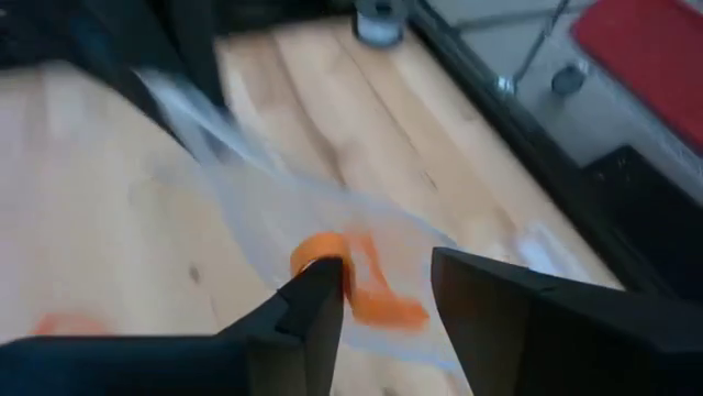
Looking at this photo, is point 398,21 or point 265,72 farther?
point 398,21

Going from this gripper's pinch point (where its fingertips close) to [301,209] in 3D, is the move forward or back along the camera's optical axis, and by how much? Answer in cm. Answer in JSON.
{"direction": "forward", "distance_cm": 19.4}

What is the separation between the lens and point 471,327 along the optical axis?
7.7 centimetres

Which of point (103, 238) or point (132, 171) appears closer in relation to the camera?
point (103, 238)

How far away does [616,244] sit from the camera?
30.7cm

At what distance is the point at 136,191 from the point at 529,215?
1.136 ft

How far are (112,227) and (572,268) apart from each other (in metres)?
0.38

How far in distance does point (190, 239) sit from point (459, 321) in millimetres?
247

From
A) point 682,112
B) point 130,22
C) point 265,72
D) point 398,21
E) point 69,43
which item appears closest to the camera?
point 130,22

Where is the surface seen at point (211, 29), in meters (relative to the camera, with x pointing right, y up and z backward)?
(-0.040, 0.048, -0.099)

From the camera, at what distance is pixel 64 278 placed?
25.0 cm

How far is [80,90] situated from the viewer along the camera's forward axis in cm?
34.2

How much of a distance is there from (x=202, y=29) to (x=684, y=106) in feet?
4.02

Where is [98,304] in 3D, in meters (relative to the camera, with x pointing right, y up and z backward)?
(-0.177, -0.072, -0.244)

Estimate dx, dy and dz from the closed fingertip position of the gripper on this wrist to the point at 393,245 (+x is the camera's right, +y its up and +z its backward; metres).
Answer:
(0.023, -0.019, -0.187)

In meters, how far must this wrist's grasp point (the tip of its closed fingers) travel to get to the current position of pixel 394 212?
0.20

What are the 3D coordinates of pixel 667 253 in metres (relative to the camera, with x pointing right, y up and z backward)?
(0.450, -0.077, -0.506)

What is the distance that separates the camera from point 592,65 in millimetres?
1092

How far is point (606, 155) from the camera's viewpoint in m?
0.60

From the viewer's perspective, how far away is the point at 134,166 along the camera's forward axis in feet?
1.00

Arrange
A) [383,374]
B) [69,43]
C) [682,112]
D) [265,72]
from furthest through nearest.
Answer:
[682,112]
[265,72]
[383,374]
[69,43]

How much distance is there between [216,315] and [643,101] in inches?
47.62

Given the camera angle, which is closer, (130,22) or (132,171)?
(130,22)

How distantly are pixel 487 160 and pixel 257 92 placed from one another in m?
0.24

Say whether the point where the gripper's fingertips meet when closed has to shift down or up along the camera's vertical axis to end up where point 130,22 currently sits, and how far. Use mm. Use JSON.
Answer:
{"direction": "up", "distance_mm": 64}

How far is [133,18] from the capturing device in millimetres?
92

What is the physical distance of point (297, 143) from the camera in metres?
0.34
